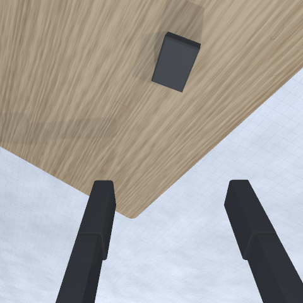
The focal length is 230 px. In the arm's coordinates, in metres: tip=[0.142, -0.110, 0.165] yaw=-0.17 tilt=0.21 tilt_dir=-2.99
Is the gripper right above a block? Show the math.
Block: at (175, 61)
Where the gripper would land: (184, 114)
Gap right in the image ~ -0.009 m
Gap up in the image ~ 0.051 m
Image right, in the arm's axes = (cos(yaw), sin(yaw)) = (cos(-0.17), sin(-0.17)) = (0.986, -0.169)
Image up, in the arm's axes = (-sin(yaw), cos(yaw)) = (0.169, 0.986)
Move = gap right * image right + gap up * image up = -0.009 * (0.986, -0.169) + 0.051 * (0.169, 0.986) = (0.000, 0.052) m
Goal = tip + move = (0.142, -0.110) + (0.000, 0.052) = (0.142, -0.058) m
Distance to move = sqrt(0.000**2 + 0.052**2) = 0.052 m
Lined up (within 0.02 m)? 0.052 >= 0.02, so no
